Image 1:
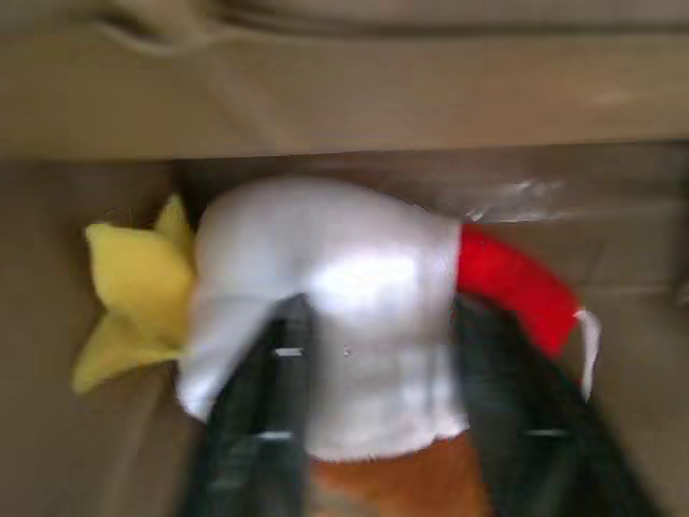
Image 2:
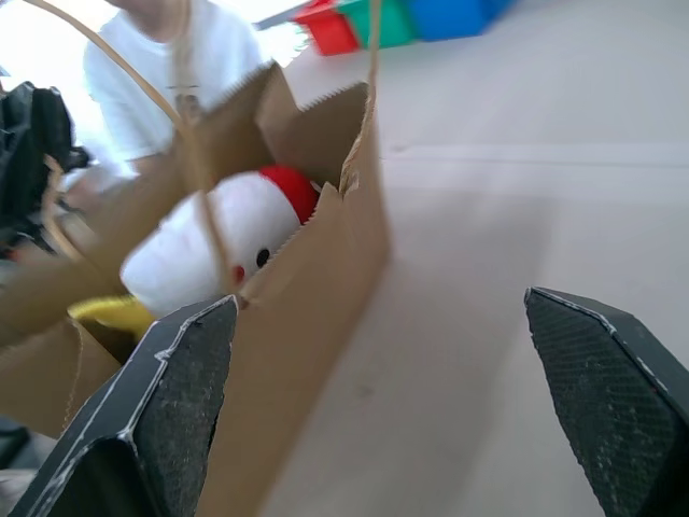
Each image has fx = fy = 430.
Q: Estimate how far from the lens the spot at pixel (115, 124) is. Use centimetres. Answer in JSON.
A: {"result_cm": 85.7}
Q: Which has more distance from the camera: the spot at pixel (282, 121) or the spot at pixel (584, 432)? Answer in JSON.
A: {"result": "spot at pixel (282, 121)"}
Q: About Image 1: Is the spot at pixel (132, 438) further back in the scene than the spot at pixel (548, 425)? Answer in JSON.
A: {"result": true}
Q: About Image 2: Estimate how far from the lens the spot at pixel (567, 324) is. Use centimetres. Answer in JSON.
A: {"result_cm": 8.3}
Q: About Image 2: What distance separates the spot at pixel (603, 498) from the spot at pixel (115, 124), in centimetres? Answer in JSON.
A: {"result_cm": 98.2}
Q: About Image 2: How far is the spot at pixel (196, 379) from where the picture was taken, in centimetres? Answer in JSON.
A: {"result_cm": 7.4}
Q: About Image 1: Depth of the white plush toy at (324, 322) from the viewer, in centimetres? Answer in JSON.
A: {"result_cm": 9.7}
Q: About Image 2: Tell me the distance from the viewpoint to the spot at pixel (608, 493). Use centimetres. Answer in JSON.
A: {"result_cm": 7.1}
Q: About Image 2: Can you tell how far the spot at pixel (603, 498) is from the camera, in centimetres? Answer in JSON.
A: {"result_cm": 7.2}
